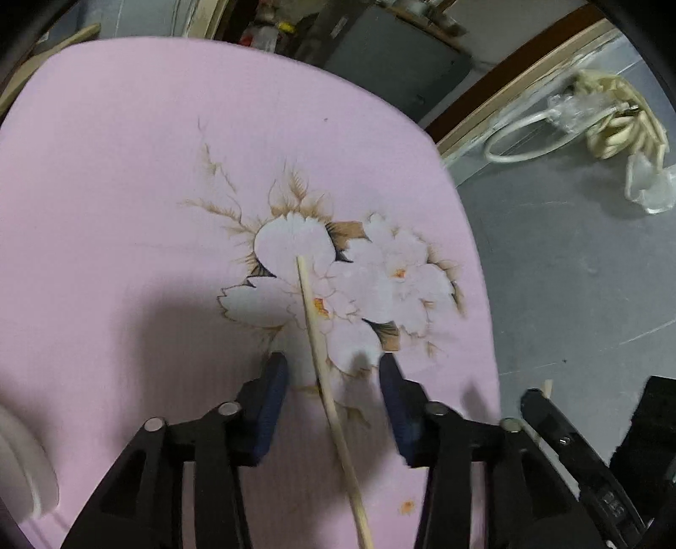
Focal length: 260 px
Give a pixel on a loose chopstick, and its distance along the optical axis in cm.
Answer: (320,346), 12.9 cm
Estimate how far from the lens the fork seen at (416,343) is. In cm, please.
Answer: No fork visible.
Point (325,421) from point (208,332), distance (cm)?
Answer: 6.8
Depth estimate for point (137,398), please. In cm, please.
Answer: 7.9
